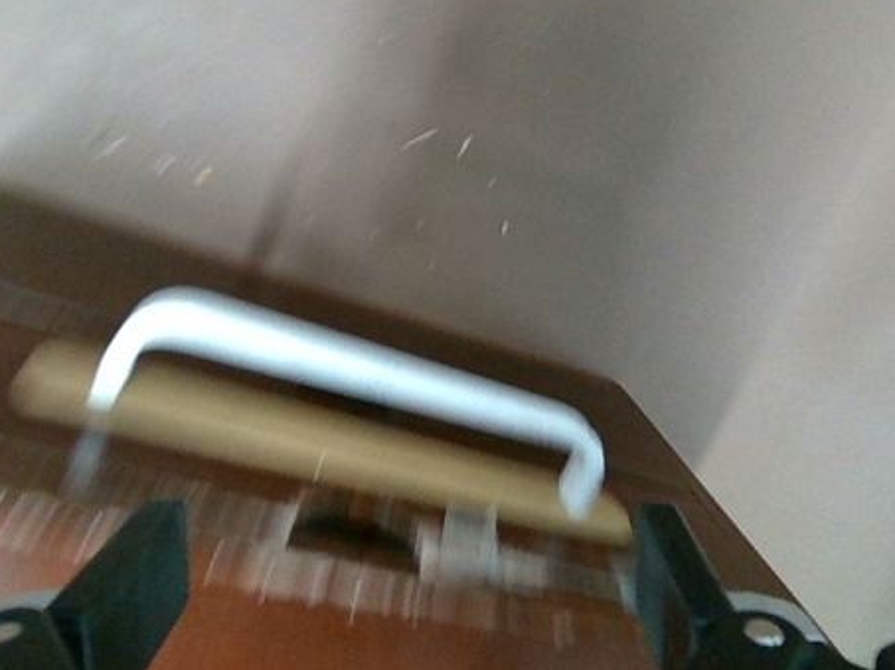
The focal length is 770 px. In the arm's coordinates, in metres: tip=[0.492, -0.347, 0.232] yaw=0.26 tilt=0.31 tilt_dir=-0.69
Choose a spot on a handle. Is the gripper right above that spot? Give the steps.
Handle: at (346, 374)
Spot straight below the gripper: (378, 350)
Gap right in the picture ≈ -0.010 m
Gap up in the picture ≈ -0.004 m
Picture right, in the arm's axes = (cos(yaw), sin(yaw)) = (cos(0.26), sin(0.26)) = (0.966, 0.257)
Picture up, in the arm's axes = (-sin(yaw), cos(yaw)) = (-0.257, 0.966)
Move = gap right × picture right + gap up × picture up = -0.010 × (0.966, 0.257) + (-0.004) × (-0.257, 0.966) = (-0.009, -0.006) m
Goal = tip + move = (0.492, -0.347) + (-0.009, -0.006) = (0.483, -0.353) m
Length of the move = √((-0.009)² + (-0.006)²) = 0.011 m
Lined up (within 0.02 m)? 0.011 < 0.02, so yes
